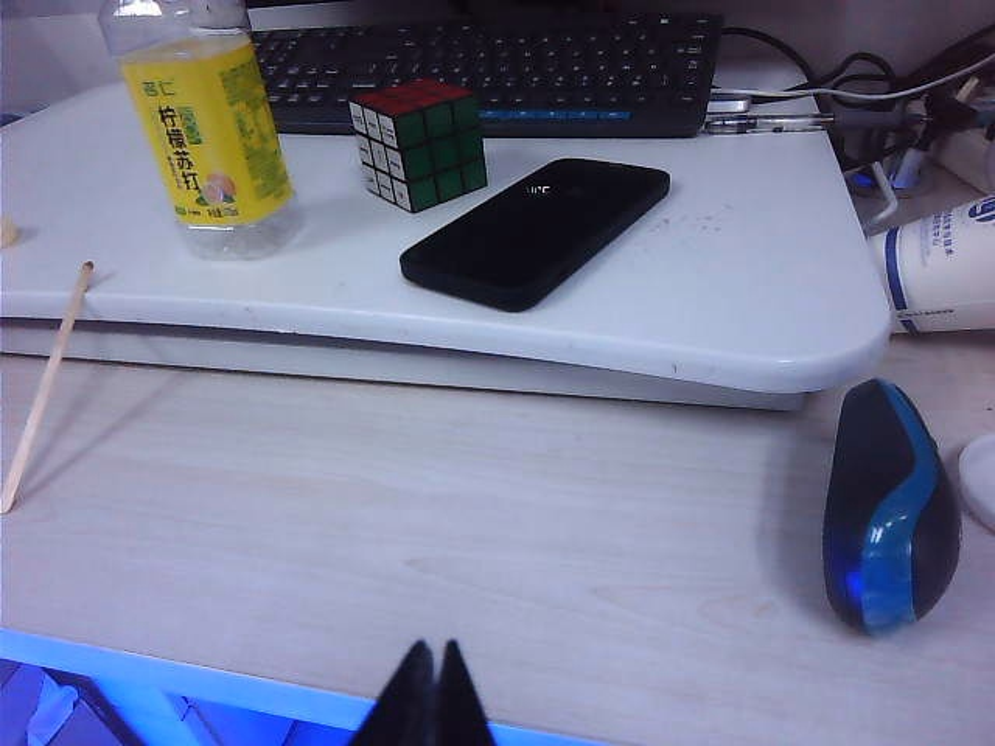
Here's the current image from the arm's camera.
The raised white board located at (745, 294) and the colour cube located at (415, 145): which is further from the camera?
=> the colour cube
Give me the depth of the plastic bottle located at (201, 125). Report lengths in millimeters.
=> 355 mm
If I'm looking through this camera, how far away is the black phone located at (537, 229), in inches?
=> 14.7 in
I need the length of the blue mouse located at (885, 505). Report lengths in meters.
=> 0.084 m
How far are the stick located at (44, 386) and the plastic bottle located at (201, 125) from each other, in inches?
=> 6.3 in
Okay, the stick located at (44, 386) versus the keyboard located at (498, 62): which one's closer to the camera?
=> the stick
